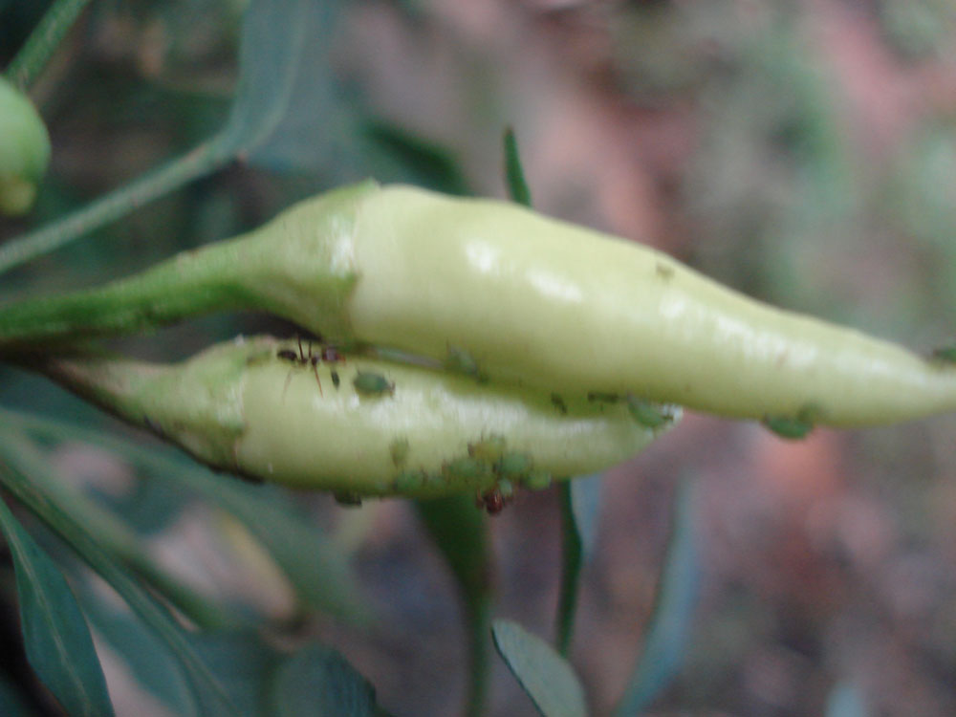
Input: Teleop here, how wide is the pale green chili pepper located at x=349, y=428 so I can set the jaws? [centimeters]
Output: approx. 0.7 centimeters
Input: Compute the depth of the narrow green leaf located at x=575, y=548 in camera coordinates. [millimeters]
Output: approx. 74 millimeters
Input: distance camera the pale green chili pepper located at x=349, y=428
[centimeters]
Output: approx. 5.6 centimeters
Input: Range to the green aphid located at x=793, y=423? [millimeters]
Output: approx. 55 millimeters
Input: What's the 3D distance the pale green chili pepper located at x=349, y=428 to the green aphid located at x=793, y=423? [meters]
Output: approx. 0.022 meters
